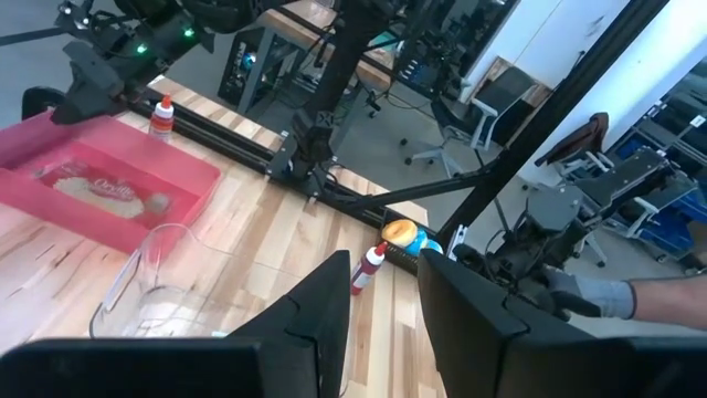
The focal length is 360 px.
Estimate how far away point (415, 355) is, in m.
0.597
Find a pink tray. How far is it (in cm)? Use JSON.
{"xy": [130, 173], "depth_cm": 59.9}
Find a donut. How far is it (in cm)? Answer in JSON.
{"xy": [399, 233], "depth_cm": 72.5}
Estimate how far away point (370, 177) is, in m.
2.711
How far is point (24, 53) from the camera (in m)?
2.084
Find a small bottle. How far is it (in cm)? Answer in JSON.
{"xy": [371, 260], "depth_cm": 59.0}
